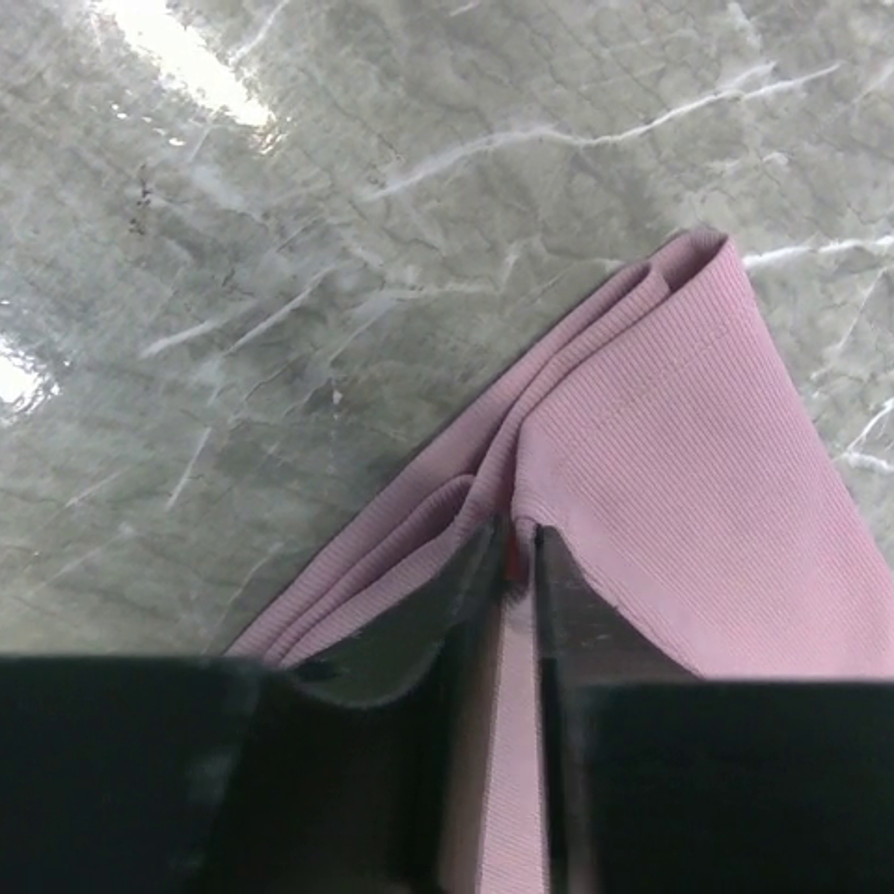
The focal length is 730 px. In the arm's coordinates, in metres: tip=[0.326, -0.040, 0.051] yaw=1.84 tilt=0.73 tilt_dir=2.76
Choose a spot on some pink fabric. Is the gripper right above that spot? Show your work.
Pink fabric: at (650, 433)
Spot straight below the gripper: (460, 487)
Error right in the image ≈ 0.056 m
Error up in the image ≈ 0.005 m
Image right, in the arm's axes = (cos(yaw), sin(yaw)) = (cos(1.84), sin(1.84)) = (-0.266, 0.964)
Image up, in the arm's axes = (-sin(yaw), cos(yaw)) = (-0.964, -0.266)
Move = error right * image right + error up * image up = 0.056 * (-0.266, 0.964) + 0.005 * (-0.964, -0.266) = (-0.020, 0.053) m
Goal = tip + move = (0.326, -0.040) + (-0.020, 0.053) = (0.306, 0.013) m
Distance to move = sqrt((-0.020)^2 + 0.053^2) = 0.057 m
Lined up (within 0.02 m)? 0.057 >= 0.02, so no
